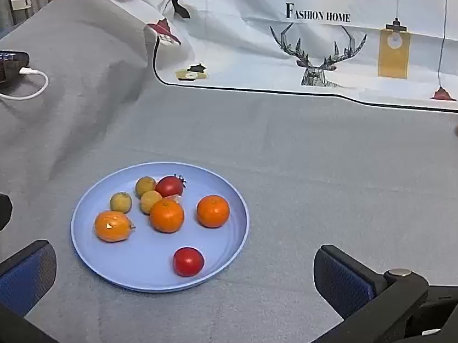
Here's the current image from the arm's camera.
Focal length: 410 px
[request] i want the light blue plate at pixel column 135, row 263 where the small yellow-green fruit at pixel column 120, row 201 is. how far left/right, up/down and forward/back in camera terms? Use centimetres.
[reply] Left 2.3 cm, up 6.1 cm, forward 5.4 cm
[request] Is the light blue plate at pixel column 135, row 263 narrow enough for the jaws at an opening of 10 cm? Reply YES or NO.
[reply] NO
